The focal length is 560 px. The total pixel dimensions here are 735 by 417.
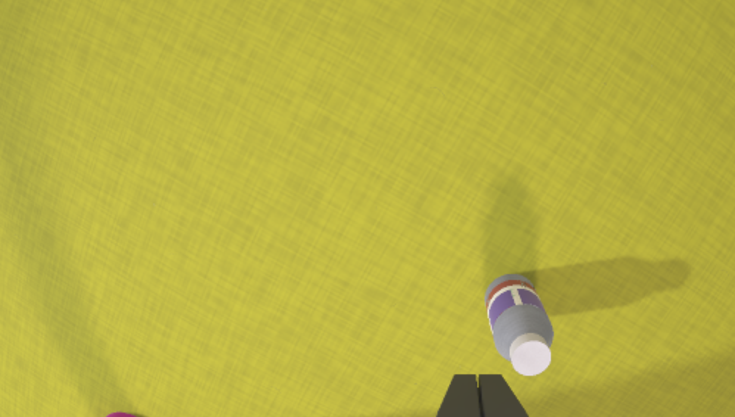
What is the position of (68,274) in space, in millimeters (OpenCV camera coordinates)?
(-327, 66, 543)

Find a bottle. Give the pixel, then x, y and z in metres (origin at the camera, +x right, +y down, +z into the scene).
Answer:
(519, 323), at (0.116, 0.088, 0.407)

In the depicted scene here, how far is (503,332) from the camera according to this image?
0.414 meters

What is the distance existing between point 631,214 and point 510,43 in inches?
7.48

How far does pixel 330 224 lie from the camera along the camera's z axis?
0.499 metres

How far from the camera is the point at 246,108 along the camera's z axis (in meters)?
0.481

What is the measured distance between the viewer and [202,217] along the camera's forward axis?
0.510 m

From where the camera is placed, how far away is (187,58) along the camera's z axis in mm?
475

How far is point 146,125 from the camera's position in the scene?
49.4 centimetres

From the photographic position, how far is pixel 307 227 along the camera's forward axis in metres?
0.502

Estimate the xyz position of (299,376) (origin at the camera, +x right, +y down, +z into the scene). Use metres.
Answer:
(-0.071, 0.168, 0.542)

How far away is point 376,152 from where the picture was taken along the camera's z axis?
0.479m

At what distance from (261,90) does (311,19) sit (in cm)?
7.5

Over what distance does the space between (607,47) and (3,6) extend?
0.599m
